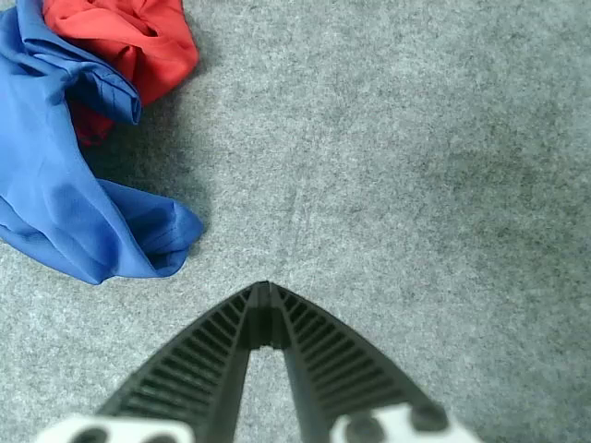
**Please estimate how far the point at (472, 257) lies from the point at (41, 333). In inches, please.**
Close to 12.2 inches.

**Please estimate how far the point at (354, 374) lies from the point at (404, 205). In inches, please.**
Close to 7.7 inches.

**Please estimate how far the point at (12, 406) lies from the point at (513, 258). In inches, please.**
Close to 14.7 inches.

